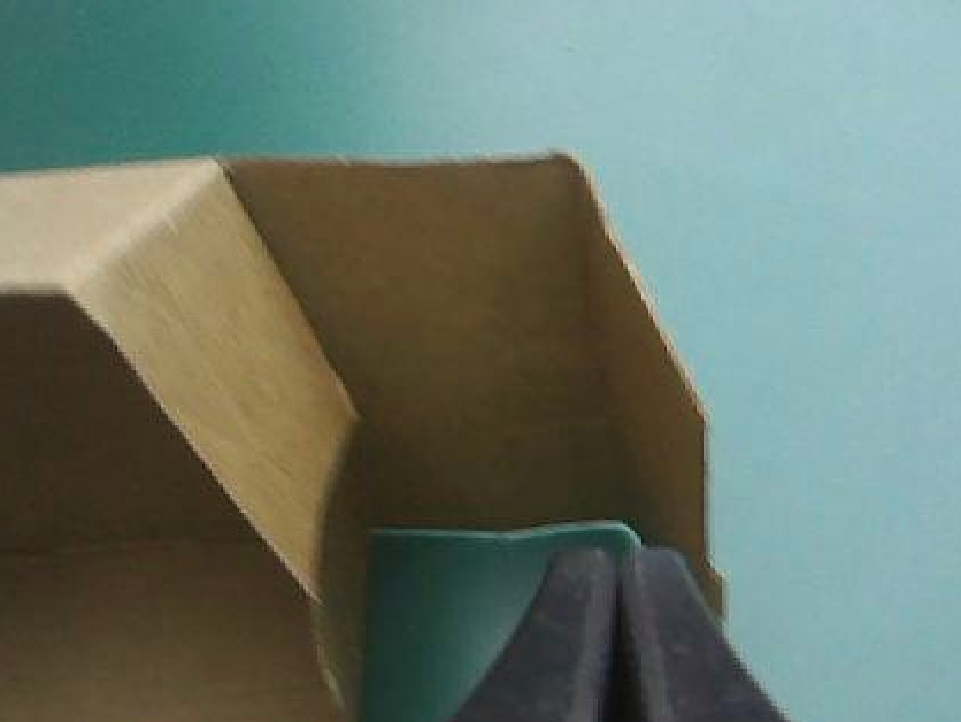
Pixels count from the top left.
Tell me how to nudge the arm so it's aiming right at the box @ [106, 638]. Roughly is fine. -> Left: 7 inches / down: 7 inches
Does the TCP fall short of the box after 18 inches along its heading? Reply YES or NO. -> NO
